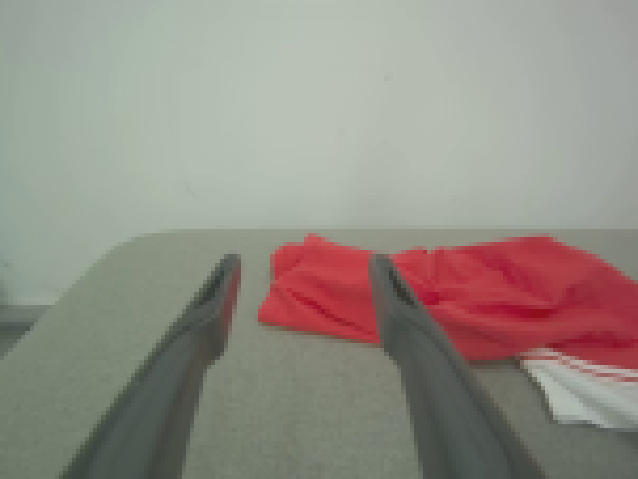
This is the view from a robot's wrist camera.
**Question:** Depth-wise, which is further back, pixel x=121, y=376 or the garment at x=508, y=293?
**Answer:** garment at x=508, y=293

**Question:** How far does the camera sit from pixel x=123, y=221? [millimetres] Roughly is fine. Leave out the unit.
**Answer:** 672

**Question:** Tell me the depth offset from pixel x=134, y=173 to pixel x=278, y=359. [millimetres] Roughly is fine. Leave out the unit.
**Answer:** -349

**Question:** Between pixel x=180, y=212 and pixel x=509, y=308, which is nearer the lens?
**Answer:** pixel x=509, y=308

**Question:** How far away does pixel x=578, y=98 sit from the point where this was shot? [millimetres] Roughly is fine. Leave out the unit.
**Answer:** 650

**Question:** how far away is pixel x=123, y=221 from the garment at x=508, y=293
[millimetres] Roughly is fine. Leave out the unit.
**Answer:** 699

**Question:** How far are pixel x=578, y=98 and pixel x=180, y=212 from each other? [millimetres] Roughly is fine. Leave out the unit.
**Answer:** 841

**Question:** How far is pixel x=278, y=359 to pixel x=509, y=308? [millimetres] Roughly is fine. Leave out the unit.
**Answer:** 210

